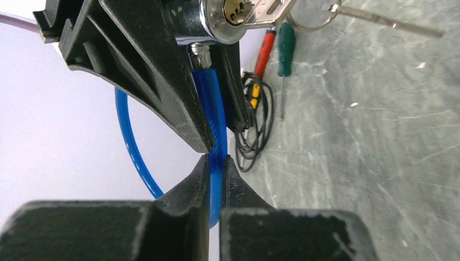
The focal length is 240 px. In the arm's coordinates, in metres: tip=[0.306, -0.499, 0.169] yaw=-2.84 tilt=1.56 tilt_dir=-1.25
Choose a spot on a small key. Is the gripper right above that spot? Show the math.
Small key: pixel (355, 13)
Going straight down, the gripper lands at: (397, 189)
Offset right in the image ≈ 0.048 m, ignoring height (the point only appears left of the landing spot because of the viewpoint)
Offset up in the image ≈ 0.186 m
Image right, in the arm's axes = (cos(yaw), sin(yaw)) = (cos(-2.84), sin(-2.84)) = (-0.955, -0.297)
Image up, in the arm's axes = (-sin(yaw), cos(yaw)) = (0.297, -0.955)
Move = offset right * image right + offset up * image up = 0.048 * (-0.955, -0.297) + 0.186 * (0.297, -0.955) = (0.009, -0.192) m
New position = tip + move = (0.306, -0.499) + (0.009, -0.192) = (0.315, -0.691) m
Distance to move = sqrt(0.009^2 + (-0.192)^2) = 0.192 m
Lined up (within 0.02 m)? 0.192 >= 0.02, so no
